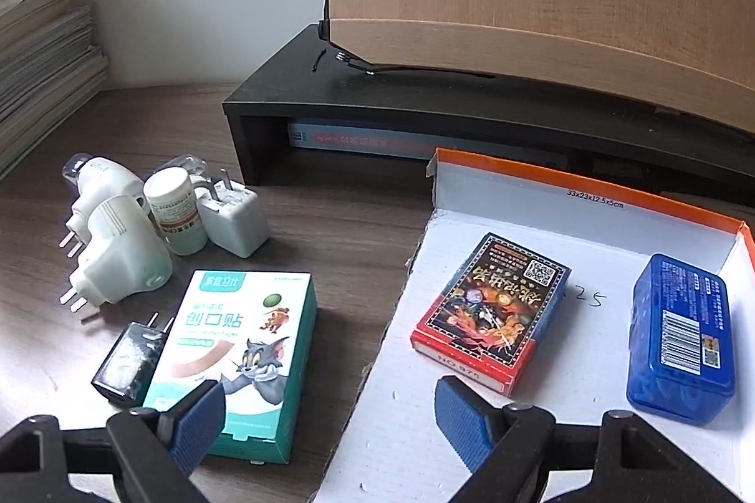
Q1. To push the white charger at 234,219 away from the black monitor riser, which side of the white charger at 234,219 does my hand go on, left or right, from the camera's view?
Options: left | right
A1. right

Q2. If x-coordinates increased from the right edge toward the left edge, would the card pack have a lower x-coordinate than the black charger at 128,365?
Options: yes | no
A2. yes

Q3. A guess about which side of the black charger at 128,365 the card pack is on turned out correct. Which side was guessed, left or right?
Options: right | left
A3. right

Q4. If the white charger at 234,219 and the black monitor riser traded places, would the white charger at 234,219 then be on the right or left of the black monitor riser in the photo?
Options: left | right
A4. right

